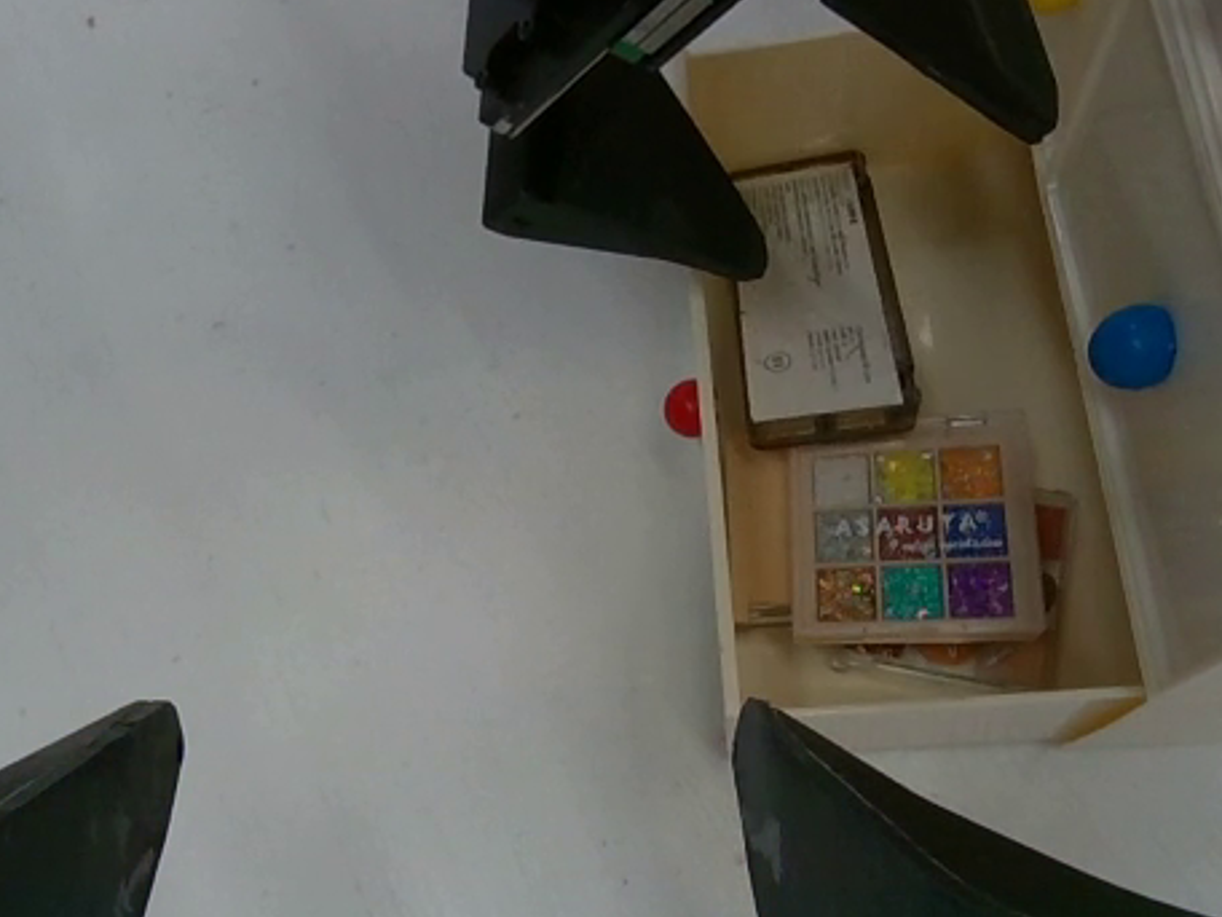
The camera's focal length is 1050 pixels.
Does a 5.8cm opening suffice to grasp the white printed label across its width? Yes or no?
yes

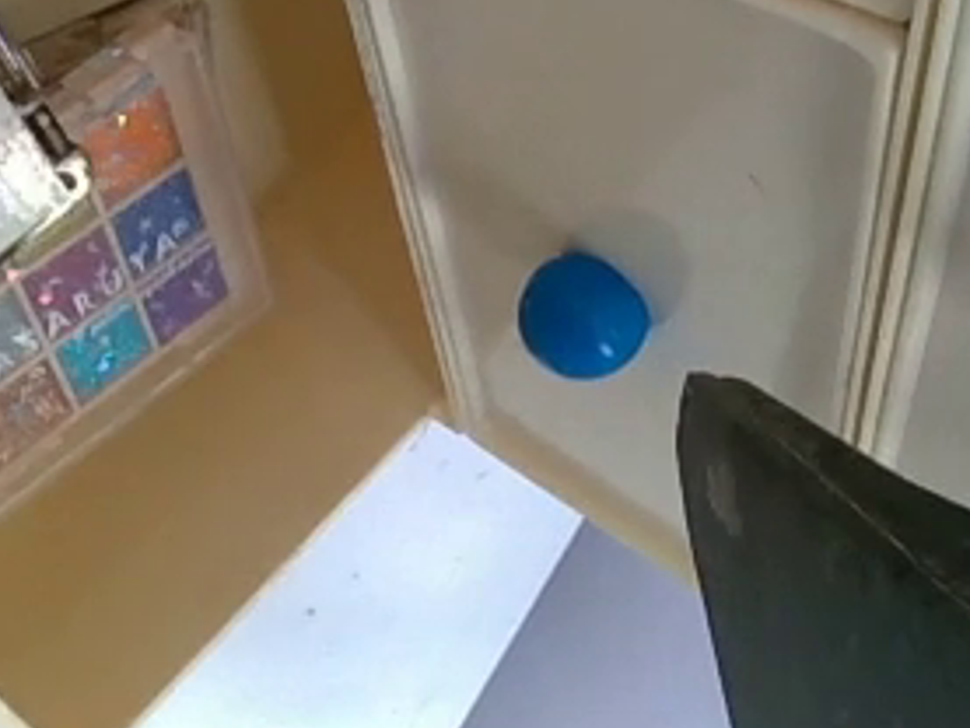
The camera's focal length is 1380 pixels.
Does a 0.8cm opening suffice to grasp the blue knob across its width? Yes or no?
no

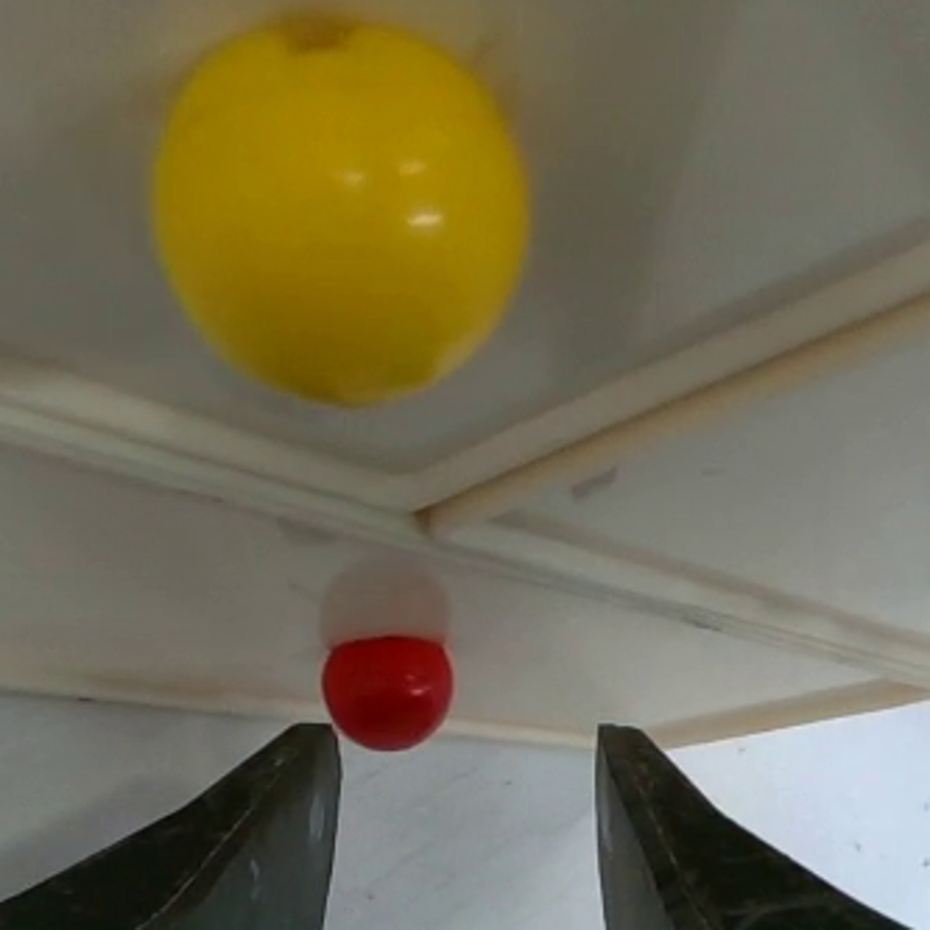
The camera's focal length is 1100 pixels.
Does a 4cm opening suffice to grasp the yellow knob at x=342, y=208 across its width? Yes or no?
yes

